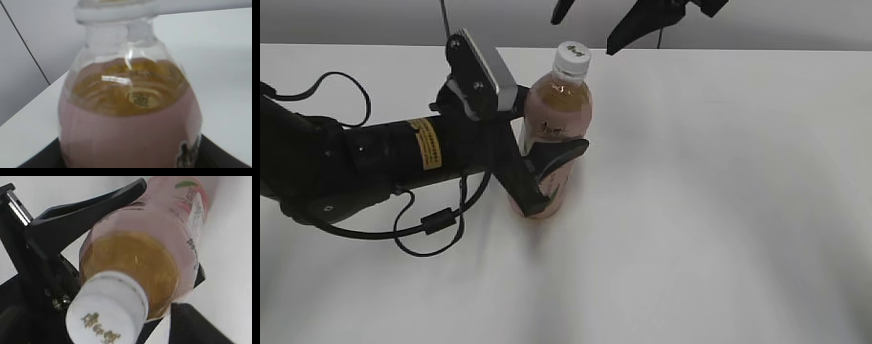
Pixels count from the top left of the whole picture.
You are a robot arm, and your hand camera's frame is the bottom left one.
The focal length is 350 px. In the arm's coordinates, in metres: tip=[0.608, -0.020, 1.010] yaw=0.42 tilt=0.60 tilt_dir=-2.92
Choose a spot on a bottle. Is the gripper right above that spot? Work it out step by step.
Bottle: at (158, 249)
Going straight down, the gripper lands at: (98, 329)
Error right in the picture ≈ 0.006 m
Error up in the picture ≈ 0.020 m
Picture right, in the arm's axes = (cos(yaw), sin(yaw)) = (cos(0.42), sin(0.42)) = (0.913, 0.408)
Picture up, in the arm's axes = (-sin(yaw), cos(yaw)) = (-0.408, 0.913)
Move = error right · picture right + error up · picture up = 0.006 · (0.913, 0.408) + 0.020 · (-0.408, 0.913) = (-0.003, 0.021) m
Target = tip + move = (0.608, -0.020) + (-0.003, 0.021) = (0.605, 0.001) m
Length of the move = √((-0.003)² + 0.021²) = 0.021 m
Lined up (within 0.02 m)? 0.021 ≥ 0.02, so no
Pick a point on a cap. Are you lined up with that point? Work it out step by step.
Cap: at (108, 314)
Going straight down, the gripper lands at: (98, 329)
Error right in the picture ≈ 0.008 m
Error up in the picture ≈ 0.011 m
Picture right, in the arm's axes = (cos(yaw), sin(yaw)) = (cos(0.42), sin(0.42)) = (0.913, 0.408)
Picture up, in the arm's axes = (-sin(yaw), cos(yaw)) = (-0.408, 0.913)
Move = error right · picture right + error up · picture up = 0.008 · (0.913, 0.408) + 0.011 · (-0.408, 0.913) = (0.003, 0.013) m
Target = tip + move = (0.608, -0.020) + (0.003, 0.013) = (0.611, -0.007) m
Length of the move = √(0.003² + 0.013²) = 0.013 m
Lined up (within 0.02 m)? 0.013 < 0.02, so yes
